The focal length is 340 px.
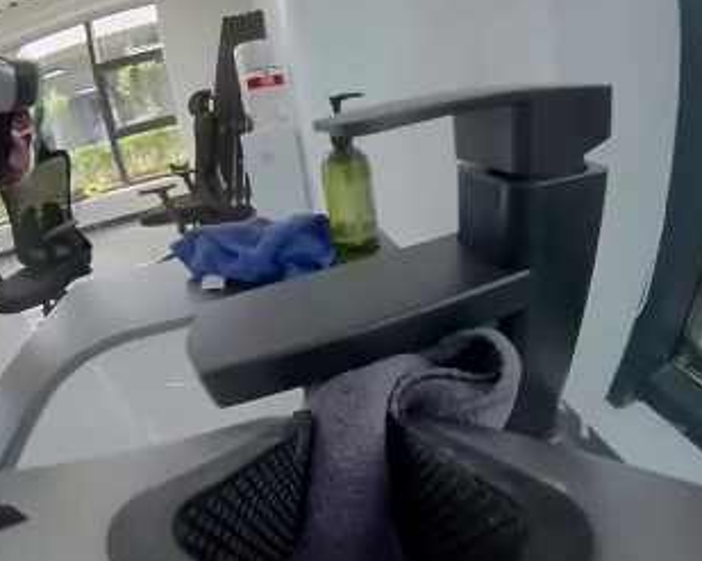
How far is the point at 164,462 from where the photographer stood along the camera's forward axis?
0.222ft

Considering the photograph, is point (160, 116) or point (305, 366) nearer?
point (305, 366)

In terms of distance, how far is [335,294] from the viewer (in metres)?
0.11

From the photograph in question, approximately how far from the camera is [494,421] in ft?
0.35

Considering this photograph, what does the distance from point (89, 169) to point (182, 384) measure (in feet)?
15.38

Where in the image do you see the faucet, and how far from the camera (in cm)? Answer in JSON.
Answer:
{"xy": [394, 305], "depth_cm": 10.2}

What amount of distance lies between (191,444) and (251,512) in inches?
0.86

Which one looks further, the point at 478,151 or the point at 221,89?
the point at 221,89

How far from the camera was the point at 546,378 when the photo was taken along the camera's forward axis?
137 millimetres

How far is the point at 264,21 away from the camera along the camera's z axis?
208.2cm

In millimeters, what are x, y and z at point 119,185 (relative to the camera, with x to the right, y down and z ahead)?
(-2890, -1140, 3700)

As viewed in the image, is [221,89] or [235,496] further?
[221,89]

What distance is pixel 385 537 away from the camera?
0.10 m

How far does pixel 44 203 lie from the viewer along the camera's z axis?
150.5 centimetres

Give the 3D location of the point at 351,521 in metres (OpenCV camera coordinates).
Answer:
(0.000, 0.074, 0.094)

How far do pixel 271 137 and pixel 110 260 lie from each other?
2099 millimetres

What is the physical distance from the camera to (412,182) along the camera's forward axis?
1.774 ft

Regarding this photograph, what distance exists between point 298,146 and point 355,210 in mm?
1488
